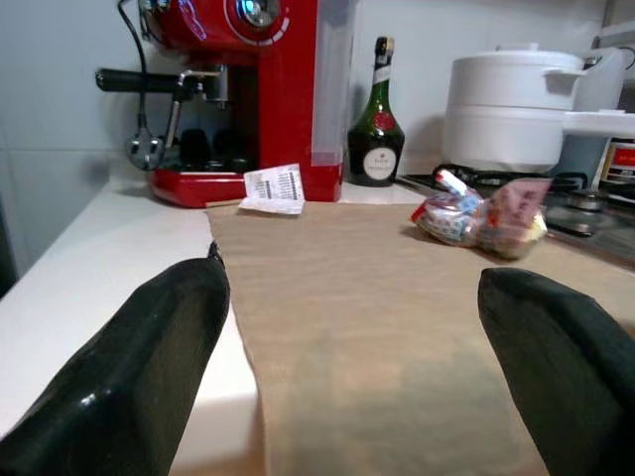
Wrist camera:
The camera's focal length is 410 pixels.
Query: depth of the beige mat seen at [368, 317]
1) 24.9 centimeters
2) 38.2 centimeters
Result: 1)
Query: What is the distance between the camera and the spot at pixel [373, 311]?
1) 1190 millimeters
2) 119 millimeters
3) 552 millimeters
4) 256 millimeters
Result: 4)
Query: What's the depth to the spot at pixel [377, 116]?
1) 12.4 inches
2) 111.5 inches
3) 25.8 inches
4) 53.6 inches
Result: 3)
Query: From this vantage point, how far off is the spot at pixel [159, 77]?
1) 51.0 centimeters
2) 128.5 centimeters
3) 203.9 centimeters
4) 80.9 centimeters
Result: 1)
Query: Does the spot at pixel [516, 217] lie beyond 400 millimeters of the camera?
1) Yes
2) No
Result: 2)
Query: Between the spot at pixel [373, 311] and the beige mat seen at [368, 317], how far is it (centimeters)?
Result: 0.9 centimeters
